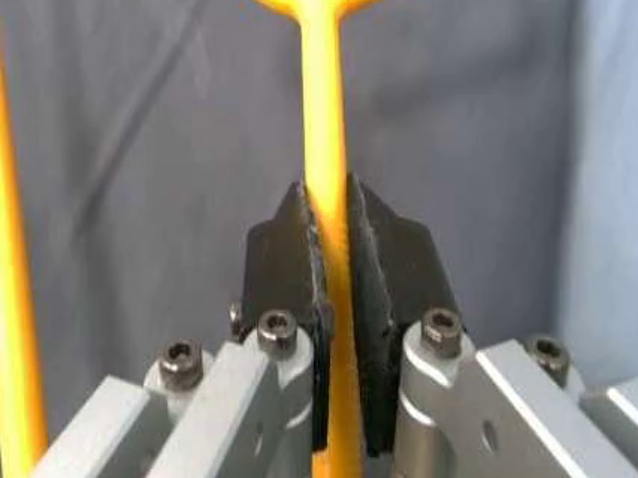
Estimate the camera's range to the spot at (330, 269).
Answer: 12.7 centimeters.
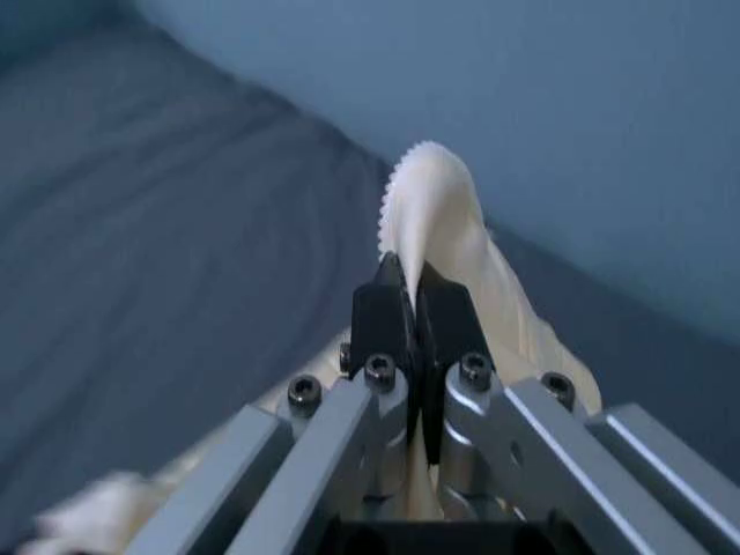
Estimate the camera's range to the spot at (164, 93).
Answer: 65.6 centimeters.
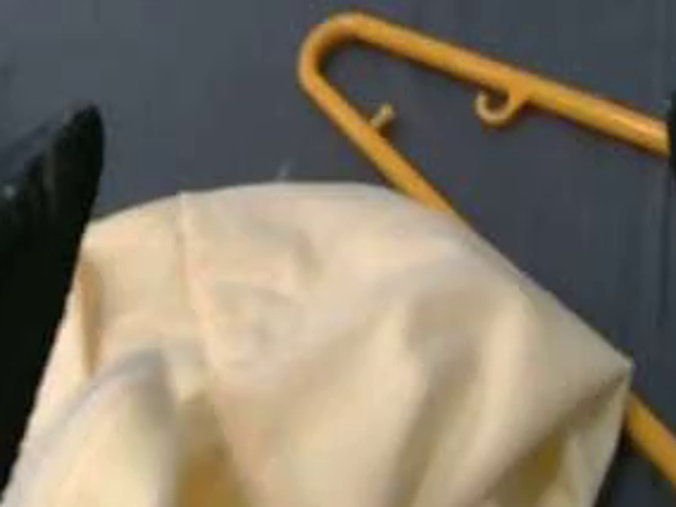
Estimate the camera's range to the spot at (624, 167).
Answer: 35.9 centimeters.
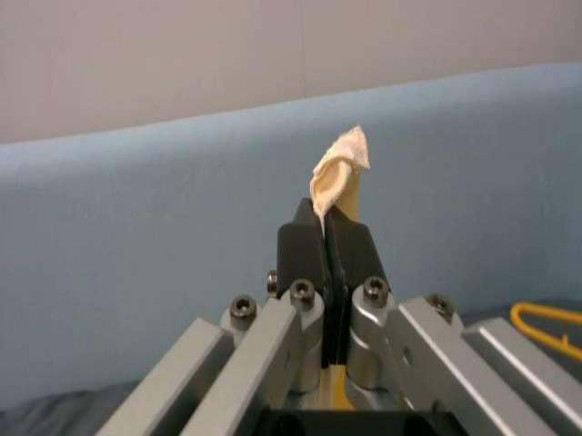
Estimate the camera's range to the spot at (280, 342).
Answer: 6.9 centimeters.
